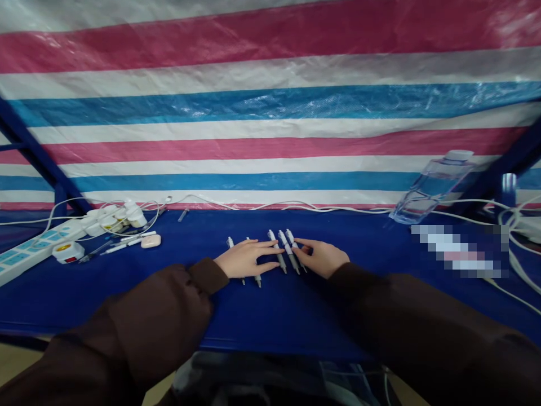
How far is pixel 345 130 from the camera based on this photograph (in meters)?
0.455

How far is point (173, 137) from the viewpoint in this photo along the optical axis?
0.435 meters

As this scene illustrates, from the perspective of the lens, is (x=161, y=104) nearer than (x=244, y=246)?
No

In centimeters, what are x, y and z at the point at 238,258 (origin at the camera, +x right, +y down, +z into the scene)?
(-5.8, 13.2, 31.5)

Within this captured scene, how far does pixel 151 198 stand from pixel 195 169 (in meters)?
0.212

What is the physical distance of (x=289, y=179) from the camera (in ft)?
1.855

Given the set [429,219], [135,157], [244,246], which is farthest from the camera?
[429,219]

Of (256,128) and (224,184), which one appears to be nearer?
(256,128)

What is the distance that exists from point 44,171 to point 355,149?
852mm

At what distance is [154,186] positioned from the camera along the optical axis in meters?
0.524

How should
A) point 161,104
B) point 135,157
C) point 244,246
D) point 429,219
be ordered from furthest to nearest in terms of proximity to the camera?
1. point 429,219
2. point 135,157
3. point 161,104
4. point 244,246

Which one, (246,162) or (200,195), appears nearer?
(246,162)

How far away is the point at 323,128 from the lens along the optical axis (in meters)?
0.450

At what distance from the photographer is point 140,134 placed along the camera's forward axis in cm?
41.3

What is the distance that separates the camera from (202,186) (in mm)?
554

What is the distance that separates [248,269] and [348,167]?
0.446 m

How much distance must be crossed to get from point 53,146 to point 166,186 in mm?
312

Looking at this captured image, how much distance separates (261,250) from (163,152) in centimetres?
43.8

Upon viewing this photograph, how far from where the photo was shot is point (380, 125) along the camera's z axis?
456 mm

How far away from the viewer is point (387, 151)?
53.0 cm

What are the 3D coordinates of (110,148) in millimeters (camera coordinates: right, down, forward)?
(-441, -203, 409)

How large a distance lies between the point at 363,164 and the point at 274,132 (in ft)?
0.883

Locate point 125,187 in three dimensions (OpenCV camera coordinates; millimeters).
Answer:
(-476, -66, 499)
